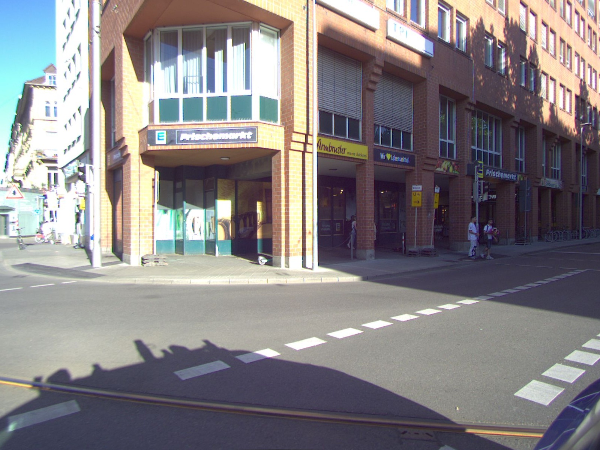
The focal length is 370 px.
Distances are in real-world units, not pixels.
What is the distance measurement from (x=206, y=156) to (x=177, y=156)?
993mm

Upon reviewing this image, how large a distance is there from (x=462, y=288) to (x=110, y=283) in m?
8.57

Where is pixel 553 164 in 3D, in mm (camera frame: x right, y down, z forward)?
(18389, -4265, 28059)

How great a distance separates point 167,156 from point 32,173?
35.9m

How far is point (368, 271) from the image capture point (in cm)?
1129

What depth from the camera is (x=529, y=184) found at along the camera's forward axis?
2365 centimetres

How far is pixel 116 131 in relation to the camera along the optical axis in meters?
12.3

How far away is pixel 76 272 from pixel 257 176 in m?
7.00

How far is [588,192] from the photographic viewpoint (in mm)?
35267

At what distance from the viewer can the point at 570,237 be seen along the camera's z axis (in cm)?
2786

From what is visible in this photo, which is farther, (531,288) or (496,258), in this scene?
(496,258)

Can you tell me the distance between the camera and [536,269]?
1243 centimetres

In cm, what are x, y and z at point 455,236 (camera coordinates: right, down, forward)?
(791, 54, 1943)

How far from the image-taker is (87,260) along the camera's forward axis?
13422mm

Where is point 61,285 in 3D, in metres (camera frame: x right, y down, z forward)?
(-5.89, 1.43, 8.91)

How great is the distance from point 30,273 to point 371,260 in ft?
36.8

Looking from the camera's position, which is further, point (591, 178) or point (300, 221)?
point (591, 178)

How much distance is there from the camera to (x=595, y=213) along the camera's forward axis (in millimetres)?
35070

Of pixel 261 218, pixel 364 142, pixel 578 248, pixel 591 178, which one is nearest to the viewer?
pixel 364 142

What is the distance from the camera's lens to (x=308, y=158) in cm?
1211

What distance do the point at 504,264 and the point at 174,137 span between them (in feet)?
40.3

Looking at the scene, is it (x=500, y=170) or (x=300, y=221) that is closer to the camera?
(x=300, y=221)

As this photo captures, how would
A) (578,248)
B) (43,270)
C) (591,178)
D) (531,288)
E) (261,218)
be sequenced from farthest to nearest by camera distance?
(591,178), (578,248), (261,218), (43,270), (531,288)
